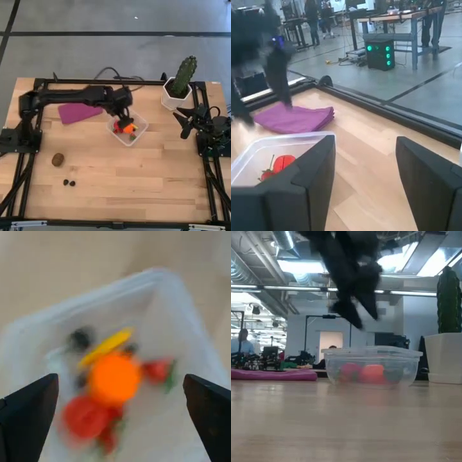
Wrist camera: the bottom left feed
Where along the depth axis is the orange ball at (115, 375), counting from the camera? Give it in cm. Answer in a sentence.
In this image, the depth of the orange ball at (115, 375) is roughly 19 cm.
What's the distance between the gripper's fingertips and the dark berry at (82, 336)? Give it in cm. Answer in a sentence.
From the fingertips, the distance to the dark berry at (82, 336) comes to 12 cm.
Does the hand's line of travel pass the orange ball at (115, 375) at a distance of 2 cm or less? (yes/no)
No
